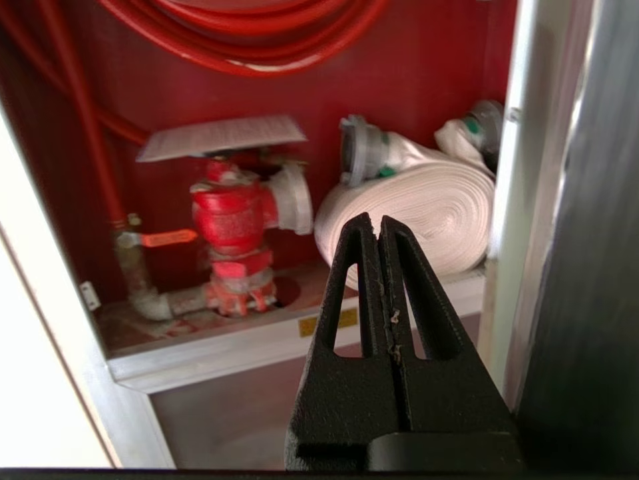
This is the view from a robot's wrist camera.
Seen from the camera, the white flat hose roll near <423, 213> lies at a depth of 25.9 inches.
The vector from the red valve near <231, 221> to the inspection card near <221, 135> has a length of 4.5 inches.
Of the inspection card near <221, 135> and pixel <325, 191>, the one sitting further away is pixel <325, 191>.
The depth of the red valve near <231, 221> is 23.4 inches.
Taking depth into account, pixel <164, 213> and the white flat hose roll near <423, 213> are 15.7 inches apart.
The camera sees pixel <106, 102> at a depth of 23.5 inches.
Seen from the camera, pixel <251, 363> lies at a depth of 25.9 inches.
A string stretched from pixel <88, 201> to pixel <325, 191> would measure 13.8 inches.
